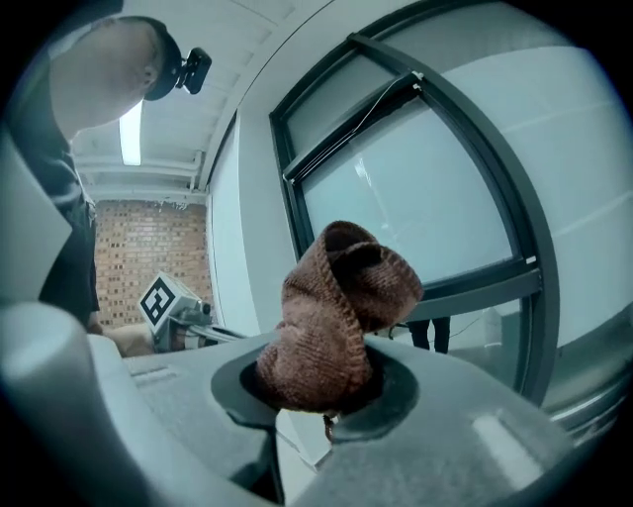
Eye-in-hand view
Which of the point at [194, 239] and the point at [251, 293] is the camera farther from?
Options: the point at [251, 293] | the point at [194, 239]
the point at [194, 239]
How far does the point at [207, 214] lie from the point of view of this shot?
Options: 1.547 m | 2.876 m
1.547 m
camera to the point at [211, 176] distance pls
Options: 1.579 m | 0.509 m | 0.896 m
1.579 m
is the point at [325, 277] nearer to camera compared to the point at [443, 209]
Options: No | Yes
Yes
